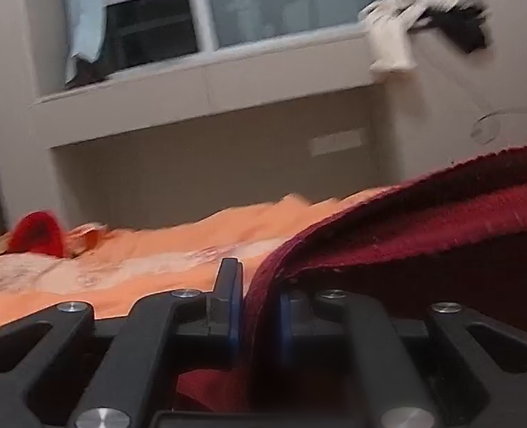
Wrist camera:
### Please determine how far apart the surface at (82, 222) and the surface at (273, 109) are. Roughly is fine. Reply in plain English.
Approximately 1.0 m.

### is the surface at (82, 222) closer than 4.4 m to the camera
Yes.

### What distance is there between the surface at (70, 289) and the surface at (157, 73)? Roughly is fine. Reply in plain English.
approx 1.1 m

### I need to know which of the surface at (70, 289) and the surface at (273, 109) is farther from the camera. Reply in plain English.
The surface at (273, 109) is the farther one.

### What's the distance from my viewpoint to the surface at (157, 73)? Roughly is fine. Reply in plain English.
Approximately 1.9 m.

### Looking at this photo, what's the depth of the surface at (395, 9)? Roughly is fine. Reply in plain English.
Around 1.9 m.

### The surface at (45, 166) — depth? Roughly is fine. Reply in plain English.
Depth: 2.0 m.

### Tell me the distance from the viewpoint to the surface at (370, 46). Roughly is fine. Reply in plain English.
Around 1.9 m.

